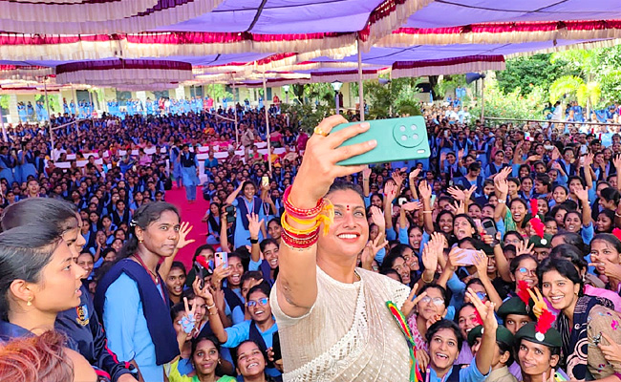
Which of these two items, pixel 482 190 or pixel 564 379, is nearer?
pixel 564 379

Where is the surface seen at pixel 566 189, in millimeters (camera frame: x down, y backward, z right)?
(-14, -5145, 2501)

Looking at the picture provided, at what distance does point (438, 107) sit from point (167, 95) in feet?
80.1

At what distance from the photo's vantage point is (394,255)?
3625mm

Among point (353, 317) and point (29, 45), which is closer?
point (353, 317)

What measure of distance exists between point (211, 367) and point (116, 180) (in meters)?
6.30

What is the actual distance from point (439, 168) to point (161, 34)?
5000mm

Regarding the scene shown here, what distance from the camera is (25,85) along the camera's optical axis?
1748cm

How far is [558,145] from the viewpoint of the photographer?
8.04 metres

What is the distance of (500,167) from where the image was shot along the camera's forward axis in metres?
7.20

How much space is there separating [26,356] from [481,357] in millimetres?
1937

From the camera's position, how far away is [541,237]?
3930 millimetres

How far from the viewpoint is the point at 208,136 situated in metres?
16.3

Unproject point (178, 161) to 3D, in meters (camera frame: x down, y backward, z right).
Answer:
(-0.59, -10.66, -2.68)

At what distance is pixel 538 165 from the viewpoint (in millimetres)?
6543

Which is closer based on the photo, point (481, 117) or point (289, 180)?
point (289, 180)

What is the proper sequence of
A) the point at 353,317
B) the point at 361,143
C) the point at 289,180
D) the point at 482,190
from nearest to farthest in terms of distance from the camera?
the point at 361,143 → the point at 353,317 → the point at 482,190 → the point at 289,180

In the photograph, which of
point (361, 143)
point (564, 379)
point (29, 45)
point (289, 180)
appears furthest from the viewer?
point (289, 180)

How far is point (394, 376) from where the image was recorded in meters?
1.27

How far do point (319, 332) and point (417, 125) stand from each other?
50cm

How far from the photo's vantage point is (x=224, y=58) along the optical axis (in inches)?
295

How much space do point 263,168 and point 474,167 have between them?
3.15 meters

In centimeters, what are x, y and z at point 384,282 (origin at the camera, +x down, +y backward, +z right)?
(26, -151, 21)
